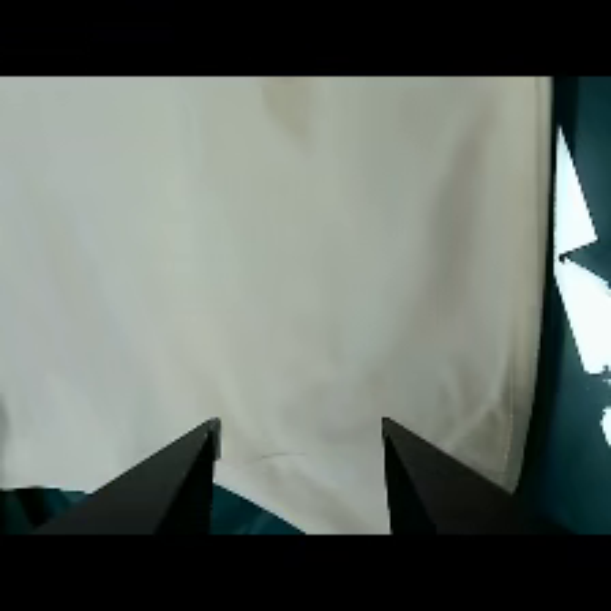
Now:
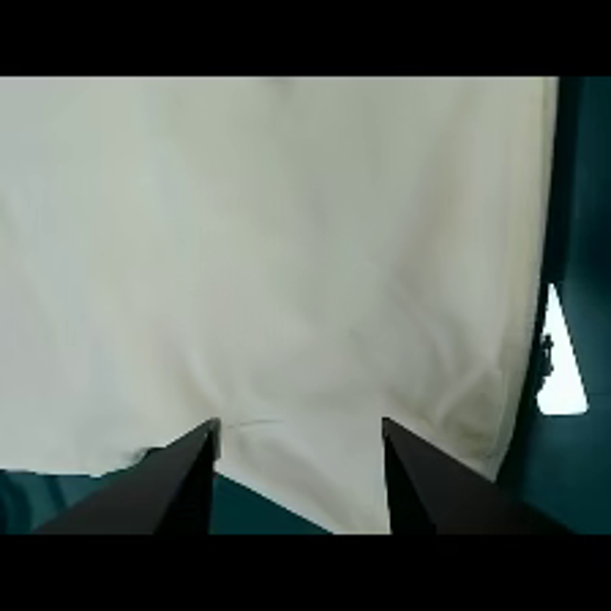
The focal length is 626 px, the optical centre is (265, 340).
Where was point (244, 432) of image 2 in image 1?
[277, 463]
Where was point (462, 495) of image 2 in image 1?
on the gripper
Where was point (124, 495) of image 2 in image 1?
on the gripper
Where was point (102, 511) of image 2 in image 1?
on the gripper
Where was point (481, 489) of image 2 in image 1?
on the gripper
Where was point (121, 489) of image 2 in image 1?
on the gripper
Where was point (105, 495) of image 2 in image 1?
on the gripper
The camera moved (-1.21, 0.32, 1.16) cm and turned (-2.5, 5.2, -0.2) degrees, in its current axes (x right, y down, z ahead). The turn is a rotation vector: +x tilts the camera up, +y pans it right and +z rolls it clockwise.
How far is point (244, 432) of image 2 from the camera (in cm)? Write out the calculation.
Match in image 1: (277, 463)
Lens distortion: small
Corrected for the turn = (277, 463) rotated by (2.5, -5.2, 0.2) degrees = (220, 435)
Disparity in x = 220 - 244 = -24 px
Pixels from centre = 220 - 265 = -45 px
Depth = (focal length * move right - pixels from centre * move ahead) / disparity = (626 * (-1.21) - (-45) * 1.16) / (-24) = (-757.46 - (-52.2)) / (-24) = -705.26 / (-24) = 29.4 cm
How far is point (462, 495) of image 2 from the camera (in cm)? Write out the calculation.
Match in image 1: it moves with the camera, so can't triangulate
Depth ≈ 11.6 cm
